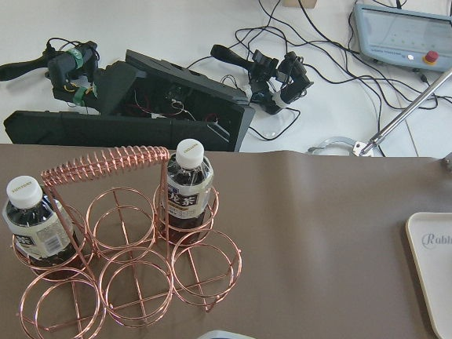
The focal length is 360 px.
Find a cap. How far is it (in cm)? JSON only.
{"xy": [23, 190], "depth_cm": 36.5}
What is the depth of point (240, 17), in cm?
101.1
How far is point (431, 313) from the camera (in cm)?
55.8
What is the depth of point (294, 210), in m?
0.63
